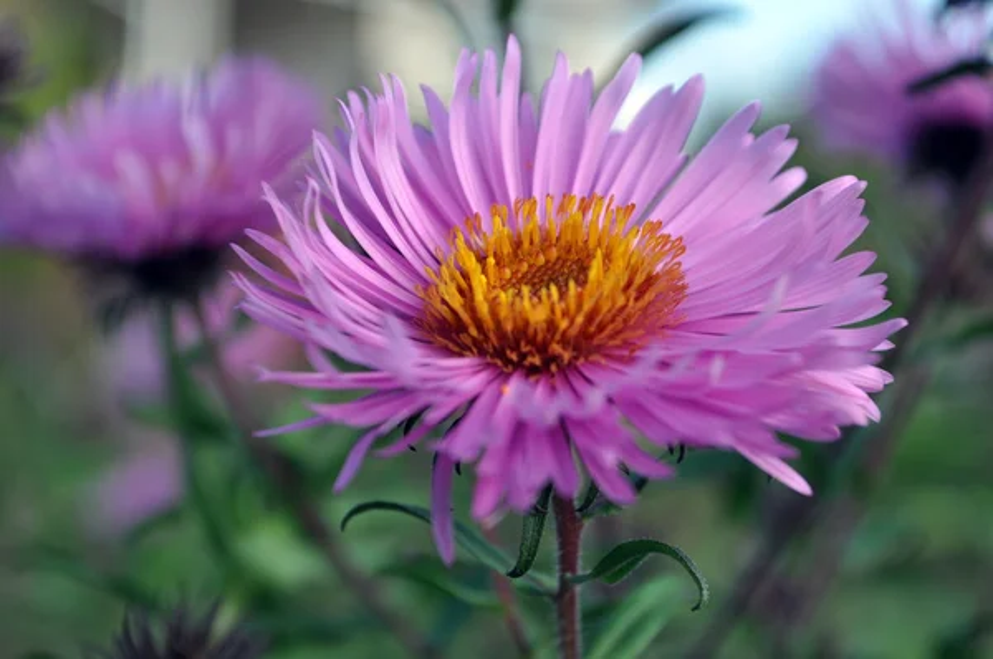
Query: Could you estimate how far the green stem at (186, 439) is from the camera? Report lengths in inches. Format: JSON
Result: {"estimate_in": 5.4}
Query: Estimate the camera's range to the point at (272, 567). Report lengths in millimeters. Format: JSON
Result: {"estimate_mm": 145}
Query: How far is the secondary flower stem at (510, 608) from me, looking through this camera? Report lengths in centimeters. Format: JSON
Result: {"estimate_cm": 10.8}
